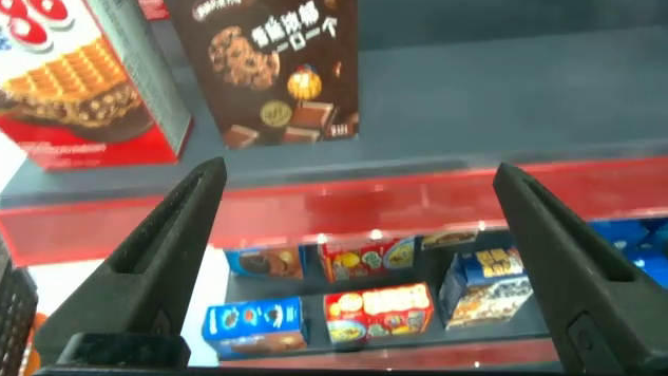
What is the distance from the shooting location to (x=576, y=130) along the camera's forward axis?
0.214m

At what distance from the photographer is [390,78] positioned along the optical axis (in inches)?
10.07

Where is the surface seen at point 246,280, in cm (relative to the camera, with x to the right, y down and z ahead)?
(-13.9, 14.7, 54.6)

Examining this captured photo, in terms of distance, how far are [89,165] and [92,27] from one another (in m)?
0.088

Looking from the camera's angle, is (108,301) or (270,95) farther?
(270,95)

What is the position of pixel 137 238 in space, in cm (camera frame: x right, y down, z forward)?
(-4.9, 1.3, 8.6)

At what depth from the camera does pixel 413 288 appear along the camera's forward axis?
45.6 cm

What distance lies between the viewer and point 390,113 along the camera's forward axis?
231mm

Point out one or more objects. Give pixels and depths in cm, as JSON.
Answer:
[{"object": "cookie box", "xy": [275, 67], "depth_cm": 17.5}]

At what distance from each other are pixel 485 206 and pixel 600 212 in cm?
7.3

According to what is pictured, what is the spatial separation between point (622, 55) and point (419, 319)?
1.148ft

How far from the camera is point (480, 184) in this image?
0.654ft

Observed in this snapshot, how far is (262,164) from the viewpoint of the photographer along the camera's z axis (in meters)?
0.206

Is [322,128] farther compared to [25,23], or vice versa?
[322,128]

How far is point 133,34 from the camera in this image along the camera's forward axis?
0.171 meters

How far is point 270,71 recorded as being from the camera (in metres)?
0.177

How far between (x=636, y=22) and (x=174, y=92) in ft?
1.217
